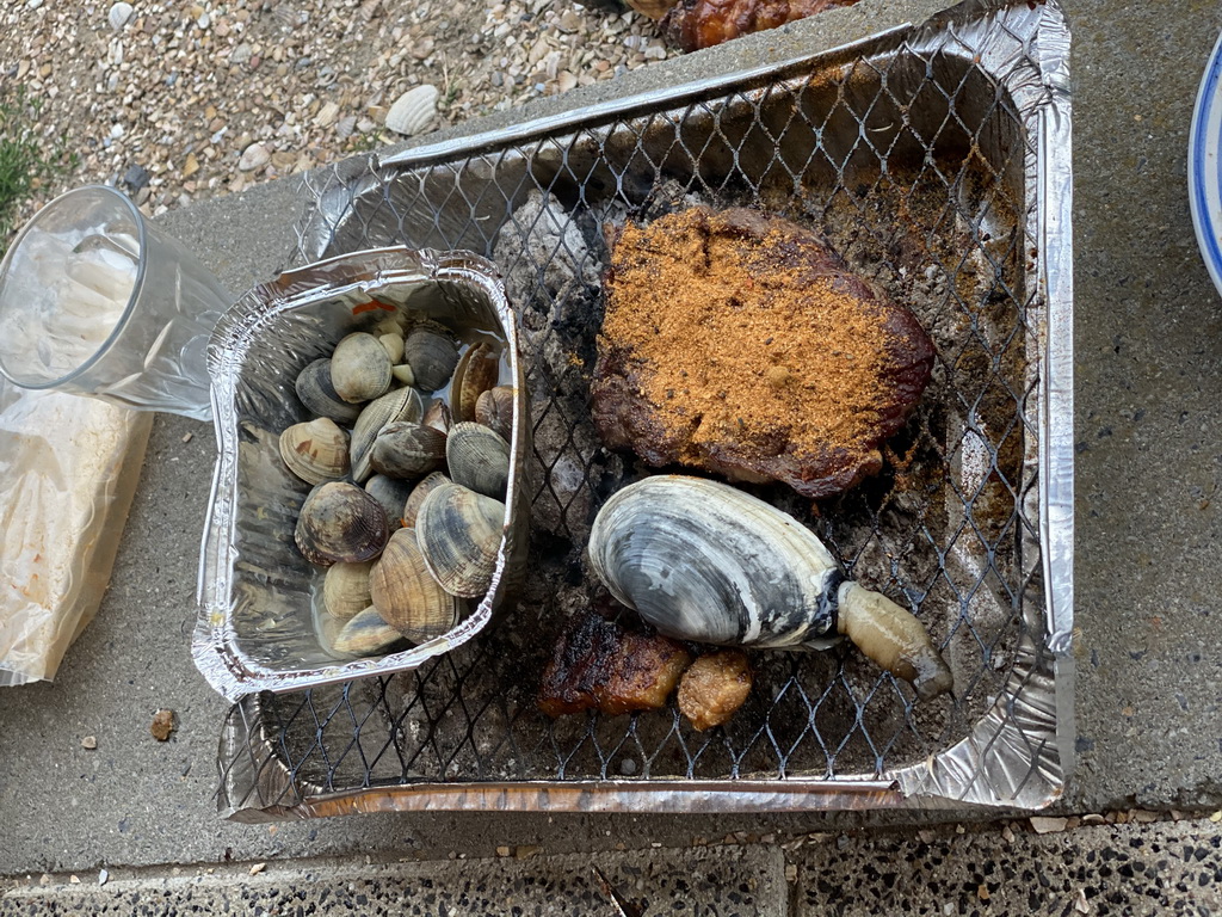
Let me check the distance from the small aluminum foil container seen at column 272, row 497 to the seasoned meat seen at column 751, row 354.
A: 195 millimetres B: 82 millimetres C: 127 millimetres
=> A
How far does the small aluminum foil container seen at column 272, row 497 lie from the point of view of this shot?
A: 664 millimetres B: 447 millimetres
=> B
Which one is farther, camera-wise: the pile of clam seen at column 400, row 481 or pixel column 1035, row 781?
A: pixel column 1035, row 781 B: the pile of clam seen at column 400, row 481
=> B
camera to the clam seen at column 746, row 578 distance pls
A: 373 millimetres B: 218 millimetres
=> A
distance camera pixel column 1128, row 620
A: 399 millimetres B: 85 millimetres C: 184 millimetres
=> A
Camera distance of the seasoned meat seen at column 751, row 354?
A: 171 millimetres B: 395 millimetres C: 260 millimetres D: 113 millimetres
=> B
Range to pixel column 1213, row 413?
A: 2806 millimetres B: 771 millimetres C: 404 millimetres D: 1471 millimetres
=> C
